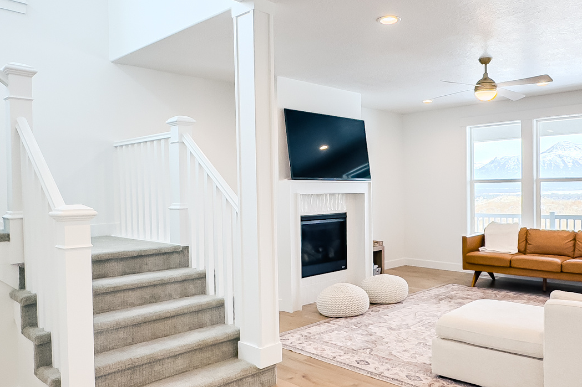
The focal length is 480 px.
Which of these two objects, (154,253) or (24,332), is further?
(154,253)

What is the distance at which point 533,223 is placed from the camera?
20.9ft

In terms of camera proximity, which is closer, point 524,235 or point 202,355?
point 202,355

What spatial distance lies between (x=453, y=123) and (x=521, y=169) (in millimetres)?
1287

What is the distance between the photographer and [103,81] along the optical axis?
4.87 metres

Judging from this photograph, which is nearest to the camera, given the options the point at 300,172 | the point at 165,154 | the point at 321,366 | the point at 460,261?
the point at 321,366

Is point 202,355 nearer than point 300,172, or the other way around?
point 202,355

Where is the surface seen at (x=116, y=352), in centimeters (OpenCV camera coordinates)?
(-100, 94, 297)

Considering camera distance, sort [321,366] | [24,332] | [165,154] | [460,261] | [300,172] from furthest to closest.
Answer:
[460,261]
[300,172]
[165,154]
[321,366]
[24,332]

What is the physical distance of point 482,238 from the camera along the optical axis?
20.8ft

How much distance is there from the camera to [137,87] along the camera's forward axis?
16.6 ft

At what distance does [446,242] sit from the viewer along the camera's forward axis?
732 cm

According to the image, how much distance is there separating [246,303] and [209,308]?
1.16 ft

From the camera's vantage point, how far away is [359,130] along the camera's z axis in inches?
243

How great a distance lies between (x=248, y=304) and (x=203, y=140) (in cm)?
272

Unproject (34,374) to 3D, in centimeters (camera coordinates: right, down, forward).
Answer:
(-140, 102, 288)

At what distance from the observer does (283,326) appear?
4.66m

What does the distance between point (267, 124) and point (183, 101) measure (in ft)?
7.99

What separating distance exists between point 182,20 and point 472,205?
5.04m

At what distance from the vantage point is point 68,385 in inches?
95.5

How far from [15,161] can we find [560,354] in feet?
11.0

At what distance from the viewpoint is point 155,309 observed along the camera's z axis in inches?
128

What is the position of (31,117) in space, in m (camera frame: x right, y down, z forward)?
(-1.53, -0.45, 3.20)
